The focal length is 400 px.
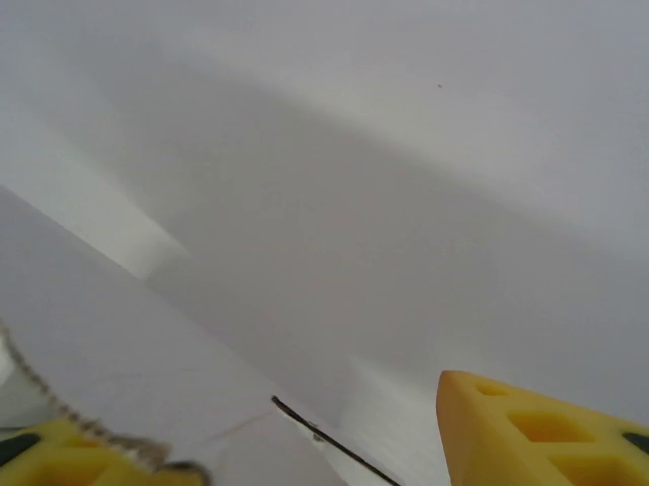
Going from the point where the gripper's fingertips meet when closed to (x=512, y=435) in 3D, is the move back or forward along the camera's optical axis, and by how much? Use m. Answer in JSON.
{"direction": "back", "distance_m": 0.030}

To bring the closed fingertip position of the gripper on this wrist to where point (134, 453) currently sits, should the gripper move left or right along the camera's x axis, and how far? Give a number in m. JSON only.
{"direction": "left", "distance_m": 0.031}

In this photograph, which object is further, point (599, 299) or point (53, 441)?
point (599, 299)

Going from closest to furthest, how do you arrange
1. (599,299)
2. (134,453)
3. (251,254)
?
(134,453), (599,299), (251,254)

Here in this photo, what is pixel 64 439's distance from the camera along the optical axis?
64mm

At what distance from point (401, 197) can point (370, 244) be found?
1.37 inches

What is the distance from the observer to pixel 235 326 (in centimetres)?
22.9

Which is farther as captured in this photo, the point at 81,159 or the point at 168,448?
the point at 81,159

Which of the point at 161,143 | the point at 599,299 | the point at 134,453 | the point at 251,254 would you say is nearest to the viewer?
the point at 134,453

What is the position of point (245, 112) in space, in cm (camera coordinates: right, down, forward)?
(-5.8, -9.3, 28.4)

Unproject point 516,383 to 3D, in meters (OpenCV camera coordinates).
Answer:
(0.094, 0.070, 0.194)

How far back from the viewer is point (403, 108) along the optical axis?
262mm

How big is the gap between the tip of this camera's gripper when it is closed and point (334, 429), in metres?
0.123

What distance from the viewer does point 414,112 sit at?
0.259 meters

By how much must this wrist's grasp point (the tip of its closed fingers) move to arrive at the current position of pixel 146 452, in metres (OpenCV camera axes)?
(-0.029, -0.003, -0.033)

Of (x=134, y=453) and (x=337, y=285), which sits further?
(x=337, y=285)

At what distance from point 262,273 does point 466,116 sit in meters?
0.163

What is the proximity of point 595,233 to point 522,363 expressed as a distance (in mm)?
83

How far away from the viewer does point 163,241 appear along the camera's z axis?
0.258 meters

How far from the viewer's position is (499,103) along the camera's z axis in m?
0.251

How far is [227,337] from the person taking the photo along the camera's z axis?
0.228 meters

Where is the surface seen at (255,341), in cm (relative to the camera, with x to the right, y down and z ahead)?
(-4.1, 5.6, 22.4)

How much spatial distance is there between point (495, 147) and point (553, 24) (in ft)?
0.346

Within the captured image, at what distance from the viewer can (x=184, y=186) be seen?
0.887 feet

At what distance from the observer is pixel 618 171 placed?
8.75 inches

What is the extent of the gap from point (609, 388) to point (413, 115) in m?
0.186

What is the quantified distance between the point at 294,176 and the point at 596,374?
197 millimetres
